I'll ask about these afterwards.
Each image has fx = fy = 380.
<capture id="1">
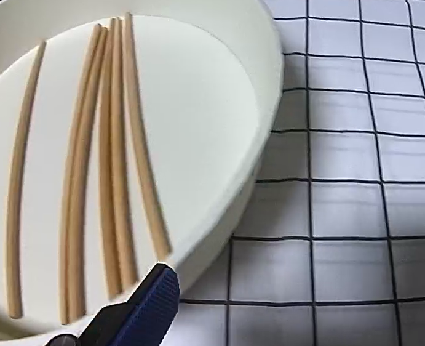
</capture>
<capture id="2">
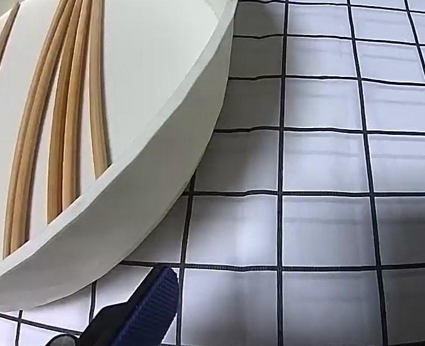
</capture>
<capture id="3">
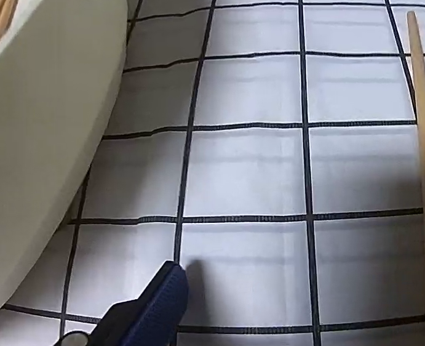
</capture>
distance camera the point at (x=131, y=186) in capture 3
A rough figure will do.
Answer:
about 151 mm
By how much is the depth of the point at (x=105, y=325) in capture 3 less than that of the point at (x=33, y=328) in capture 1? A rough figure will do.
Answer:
98 mm
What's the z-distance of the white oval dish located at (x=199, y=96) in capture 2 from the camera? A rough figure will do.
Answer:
about 137 mm
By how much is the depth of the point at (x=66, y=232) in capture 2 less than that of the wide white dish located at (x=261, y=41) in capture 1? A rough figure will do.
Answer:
101 mm
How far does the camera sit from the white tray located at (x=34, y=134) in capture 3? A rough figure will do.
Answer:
about 105 mm
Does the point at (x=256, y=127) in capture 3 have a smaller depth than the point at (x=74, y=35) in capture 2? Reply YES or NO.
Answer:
YES
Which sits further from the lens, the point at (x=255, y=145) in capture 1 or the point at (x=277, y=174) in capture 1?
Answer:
the point at (x=277, y=174) in capture 1
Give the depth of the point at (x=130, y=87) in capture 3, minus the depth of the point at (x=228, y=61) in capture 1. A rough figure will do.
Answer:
-88 mm
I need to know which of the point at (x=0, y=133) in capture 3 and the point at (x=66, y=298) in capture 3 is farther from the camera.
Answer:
the point at (x=66, y=298) in capture 3
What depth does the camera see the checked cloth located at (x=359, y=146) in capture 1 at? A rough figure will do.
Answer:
about 240 mm
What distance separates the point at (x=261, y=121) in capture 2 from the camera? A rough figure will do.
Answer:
about 212 mm
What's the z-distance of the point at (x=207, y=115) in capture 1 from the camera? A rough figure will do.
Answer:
about 242 mm
